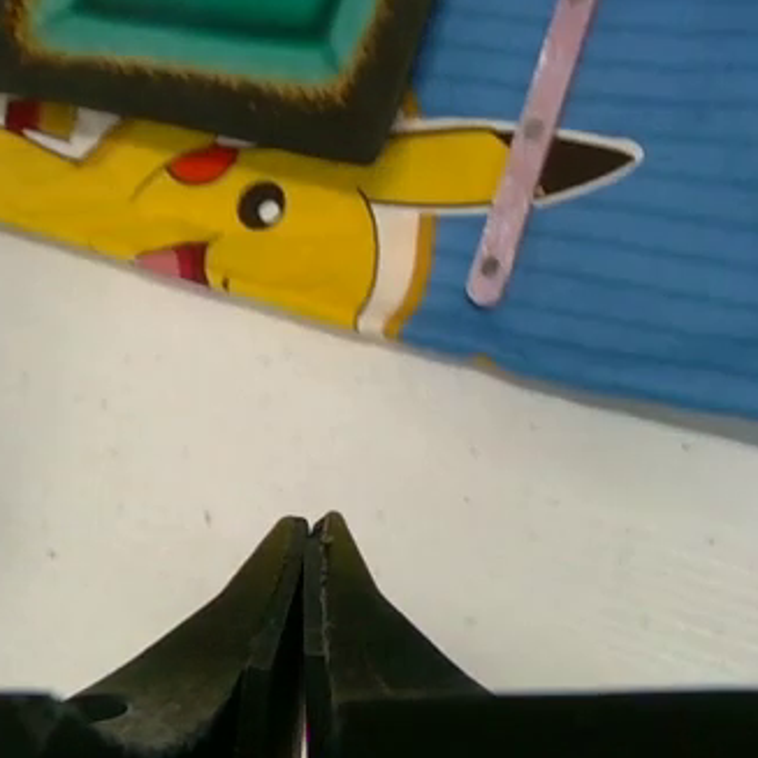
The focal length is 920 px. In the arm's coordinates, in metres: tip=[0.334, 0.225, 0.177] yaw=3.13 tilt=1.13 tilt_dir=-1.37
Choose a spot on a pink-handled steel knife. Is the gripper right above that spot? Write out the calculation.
Pink-handled steel knife: at (527, 158)
Going straight down, the gripper lands at: (527, 570)
Offset right in the image ≈ 0.011 m
Offset up in the image ≈ 0.129 m
Image right, in the arm's axes = (cos(yaw), sin(yaw)) = (cos(3.13), sin(3.13)) = (-1.000, 0.012)
Image up, in the arm's axes = (-sin(yaw), cos(yaw)) = (-0.012, -1.000)
Move = offset right * image right + offset up * image up = 0.011 * (-1.000, 0.012) + 0.129 * (-0.012, -1.000) = (-0.013, -0.129) m
New position = tip + move = (0.334, 0.225) + (-0.013, -0.129) = (0.321, 0.096) m
Distance to move = sqrt((-0.013)^2 + (-0.129)^2) = 0.130 m
Lined up (within 0.02 m)? 0.130 >= 0.02, so no
